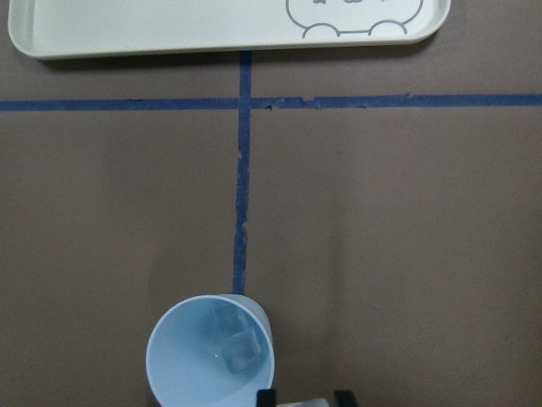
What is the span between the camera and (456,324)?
0.296 meters

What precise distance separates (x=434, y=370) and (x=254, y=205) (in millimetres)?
187

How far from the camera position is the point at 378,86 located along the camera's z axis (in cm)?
32.1

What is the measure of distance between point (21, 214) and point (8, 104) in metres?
0.102

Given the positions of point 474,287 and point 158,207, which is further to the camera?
point 158,207

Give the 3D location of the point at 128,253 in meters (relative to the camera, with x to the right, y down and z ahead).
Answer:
(-0.121, 0.043, 0.329)

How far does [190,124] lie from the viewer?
1.098ft

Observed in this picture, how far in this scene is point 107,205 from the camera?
0.335 meters

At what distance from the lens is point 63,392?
0.323 meters

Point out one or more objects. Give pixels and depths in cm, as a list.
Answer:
- ice (236,347): 30.5 cm

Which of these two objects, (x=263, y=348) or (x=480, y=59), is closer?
(x=263, y=348)

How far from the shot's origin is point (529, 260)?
0.296 metres

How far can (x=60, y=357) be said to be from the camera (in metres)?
0.326

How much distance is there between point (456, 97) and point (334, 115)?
0.098 metres

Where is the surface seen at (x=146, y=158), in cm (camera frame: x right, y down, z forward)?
(-10.8, -3.7, 33.6)

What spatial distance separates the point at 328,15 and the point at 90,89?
217 mm

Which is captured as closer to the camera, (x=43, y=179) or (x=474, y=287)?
(x=474, y=287)

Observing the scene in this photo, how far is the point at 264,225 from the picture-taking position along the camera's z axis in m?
0.319
